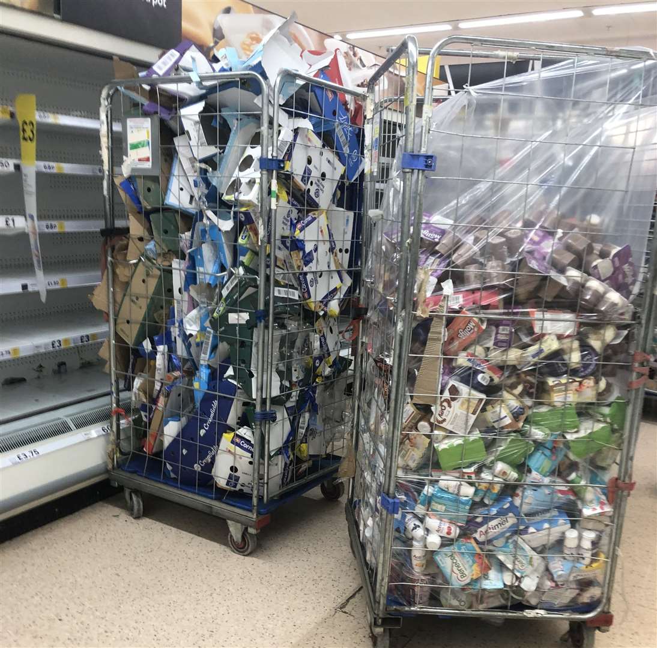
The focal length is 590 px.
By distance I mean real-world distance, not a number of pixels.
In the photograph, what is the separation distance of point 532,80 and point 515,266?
1.74 feet

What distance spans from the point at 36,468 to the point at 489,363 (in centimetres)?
190

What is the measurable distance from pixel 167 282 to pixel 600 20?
297 inches

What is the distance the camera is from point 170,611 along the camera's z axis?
2092mm

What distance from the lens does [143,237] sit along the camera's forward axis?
2.61 metres

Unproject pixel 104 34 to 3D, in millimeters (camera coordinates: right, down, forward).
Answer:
(-928, -1199, 2457)

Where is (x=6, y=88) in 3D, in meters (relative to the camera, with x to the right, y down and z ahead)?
(-1.52, -1.11, 2.80)

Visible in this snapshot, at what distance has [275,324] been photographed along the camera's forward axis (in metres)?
2.45

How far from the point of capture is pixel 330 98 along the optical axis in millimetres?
2453

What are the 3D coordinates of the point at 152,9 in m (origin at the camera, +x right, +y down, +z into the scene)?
(-0.77, -1.38, 2.59)

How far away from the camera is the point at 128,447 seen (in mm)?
2832

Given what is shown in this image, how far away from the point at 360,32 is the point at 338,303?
798cm

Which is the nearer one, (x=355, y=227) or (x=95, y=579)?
(x=95, y=579)

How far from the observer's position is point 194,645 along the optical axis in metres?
1.93

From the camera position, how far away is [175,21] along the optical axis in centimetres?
271

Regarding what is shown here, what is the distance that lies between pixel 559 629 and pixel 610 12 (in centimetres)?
754

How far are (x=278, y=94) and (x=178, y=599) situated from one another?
1.86 metres

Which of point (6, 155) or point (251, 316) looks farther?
point (6, 155)

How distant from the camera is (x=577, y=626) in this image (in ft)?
6.44

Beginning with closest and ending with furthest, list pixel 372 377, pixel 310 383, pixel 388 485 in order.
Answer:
1. pixel 388 485
2. pixel 372 377
3. pixel 310 383

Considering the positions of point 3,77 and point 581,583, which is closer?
point 581,583

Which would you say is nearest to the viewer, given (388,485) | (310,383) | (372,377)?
(388,485)

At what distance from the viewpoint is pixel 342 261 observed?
2.67 metres
